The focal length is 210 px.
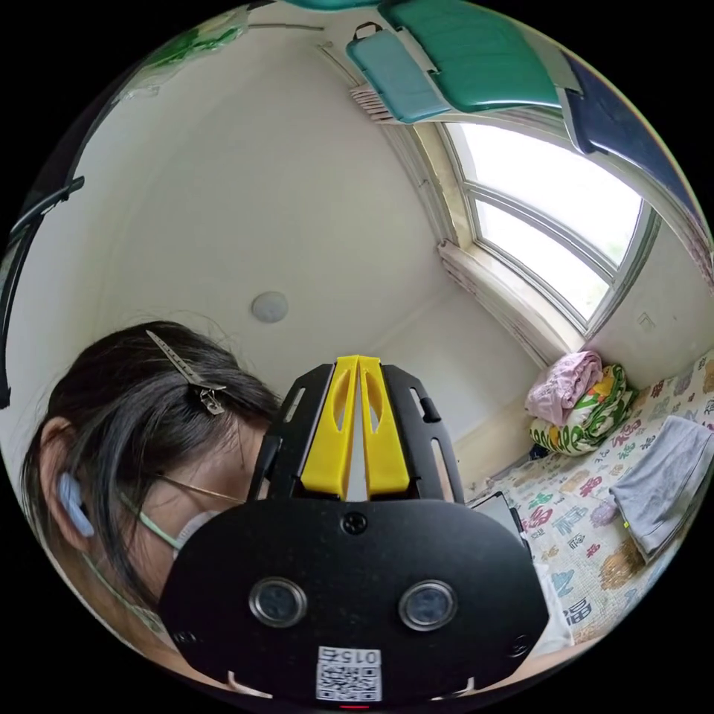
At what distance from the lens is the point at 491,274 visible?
7.584 ft

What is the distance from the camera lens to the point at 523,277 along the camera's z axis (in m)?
2.098

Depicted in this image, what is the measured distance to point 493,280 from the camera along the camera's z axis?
2.294 meters
